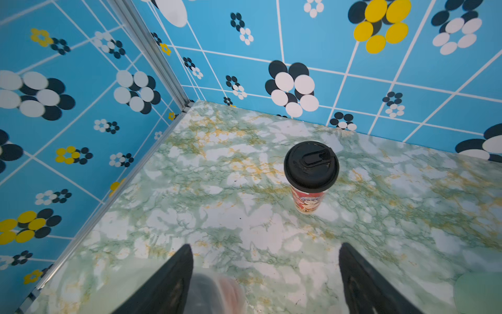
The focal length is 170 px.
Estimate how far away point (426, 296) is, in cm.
31.2
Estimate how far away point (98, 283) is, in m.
0.396
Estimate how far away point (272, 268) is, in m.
0.366
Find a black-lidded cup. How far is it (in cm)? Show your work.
Pixel: (311, 160)
Endpoints: (290, 183), (339, 167)
Apparent span = √((339 - 290)² + (183 - 167)²) = 52 px
Real span ≈ 8.2 cm
Distance = focal length × real span / apparent span = 170 × 8.2 / 52 = 26.8 cm
